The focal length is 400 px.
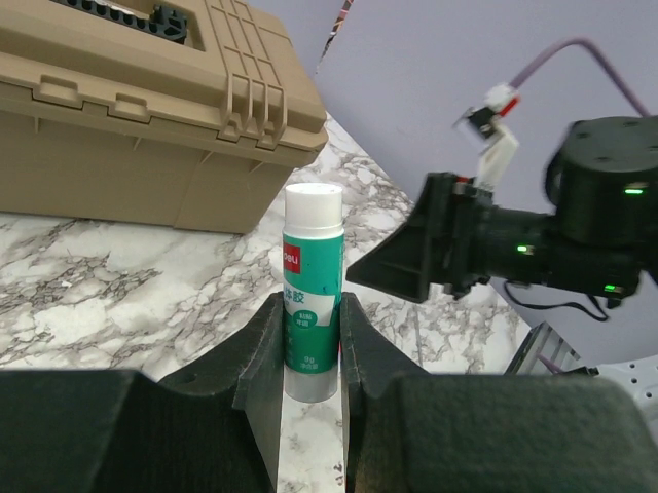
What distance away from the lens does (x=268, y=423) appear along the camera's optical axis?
9.1 centimetres

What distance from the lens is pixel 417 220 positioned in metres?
0.314

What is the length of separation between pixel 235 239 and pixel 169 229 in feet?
0.281

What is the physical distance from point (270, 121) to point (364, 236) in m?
0.332

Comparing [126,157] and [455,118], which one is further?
[455,118]

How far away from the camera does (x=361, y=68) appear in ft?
2.901

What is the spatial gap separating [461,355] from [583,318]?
0.307 m

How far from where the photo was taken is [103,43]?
0.304 m

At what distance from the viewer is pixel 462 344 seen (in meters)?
0.639

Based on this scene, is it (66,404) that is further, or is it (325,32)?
(325,32)

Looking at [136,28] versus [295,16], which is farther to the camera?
[295,16]

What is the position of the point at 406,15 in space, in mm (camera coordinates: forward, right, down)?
(789, 146, -466)

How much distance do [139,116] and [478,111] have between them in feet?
0.905

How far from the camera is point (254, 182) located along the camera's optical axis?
0.464 meters

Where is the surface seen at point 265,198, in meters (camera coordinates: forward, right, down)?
(0.495, -0.082, -0.065)

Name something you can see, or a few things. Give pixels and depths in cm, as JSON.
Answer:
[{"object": "glue stick", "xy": [312, 298], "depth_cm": 12.5}]

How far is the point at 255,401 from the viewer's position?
0.242 ft

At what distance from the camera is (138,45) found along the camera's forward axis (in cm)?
32.0
